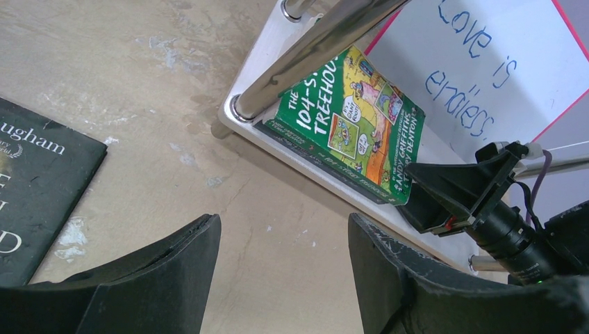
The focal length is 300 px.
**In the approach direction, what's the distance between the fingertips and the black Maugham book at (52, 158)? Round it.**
9 cm

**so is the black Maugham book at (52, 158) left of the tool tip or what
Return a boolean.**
True

